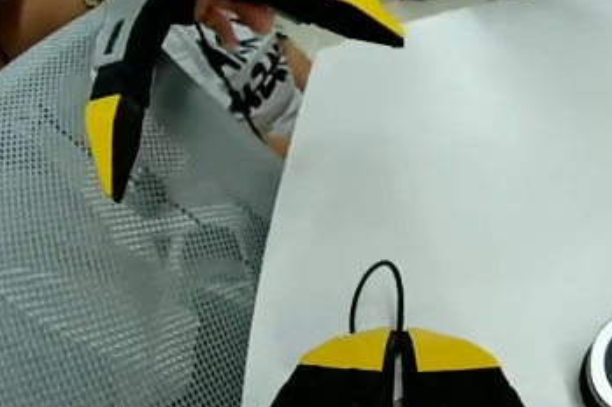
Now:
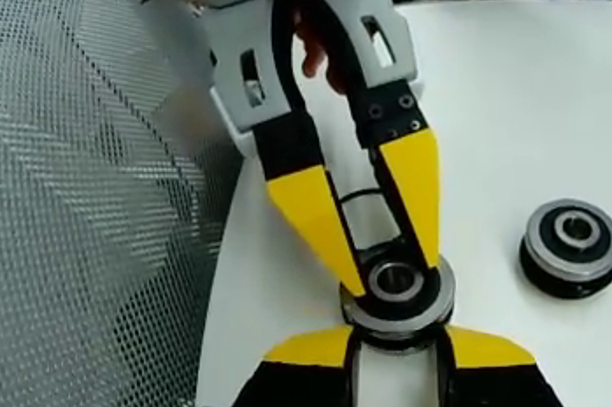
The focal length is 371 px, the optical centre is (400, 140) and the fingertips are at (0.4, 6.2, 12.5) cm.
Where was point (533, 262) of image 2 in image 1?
[596, 403]
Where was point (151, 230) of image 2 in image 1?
[172, 346]
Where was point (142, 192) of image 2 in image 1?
[157, 306]
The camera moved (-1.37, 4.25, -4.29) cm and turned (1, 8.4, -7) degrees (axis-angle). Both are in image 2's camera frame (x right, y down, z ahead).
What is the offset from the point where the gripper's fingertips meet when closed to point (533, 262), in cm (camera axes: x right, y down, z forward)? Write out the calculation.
In image 1: (596, 403)
Lens distortion: too large to triangulate
Estimated depth ≈ 13.2 cm
Right of the camera ≈ 5.2 cm
Down from the camera ≈ 4.7 cm
From the fingertips = (right, down, depth) - fingertips = (5.2, 4.7, 13.2) - (0.4, 6.2, 12.5) = (4.8, -1.5, 0.7) cm
Is that point where the fingertips would close? maybe
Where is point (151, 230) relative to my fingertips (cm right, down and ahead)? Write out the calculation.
In image 1: (172, 346)
Lens distortion: too large to triangulate
Estimated depth ≈ 15.6 cm
Right of the camera ≈ -12.8 cm
Down from the camera ≈ 4.6 cm
From the fingertips = (right, down, depth) - fingertips = (-12.8, 4.6, 15.6) - (0.4, 6.2, 12.5) = (-13.2, -1.6, 3.1) cm
Is that point where the fingertips would close? no
